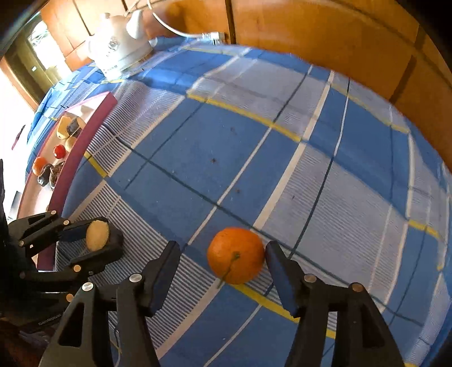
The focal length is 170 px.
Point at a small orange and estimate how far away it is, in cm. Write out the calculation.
Position in the image: (236, 254)
Edge pixels: (210, 242), (261, 268)
Size in pixels = √((261 − 210)² + (268 − 242)²) = 57 px
Physical size ≈ 3.9 cm
Depth = focal length × physical size / size in pixels = 170 × 3.9 / 57 = 11.6 cm
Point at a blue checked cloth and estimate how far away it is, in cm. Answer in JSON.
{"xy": [214, 138], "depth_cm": 18.1}
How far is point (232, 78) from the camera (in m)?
0.219
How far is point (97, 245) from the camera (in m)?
0.123
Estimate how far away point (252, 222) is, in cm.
14.5
